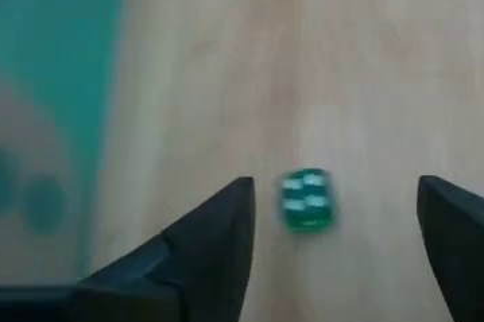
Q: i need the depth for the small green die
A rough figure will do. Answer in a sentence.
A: I'd say 12cm.
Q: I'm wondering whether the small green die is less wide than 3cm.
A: Yes
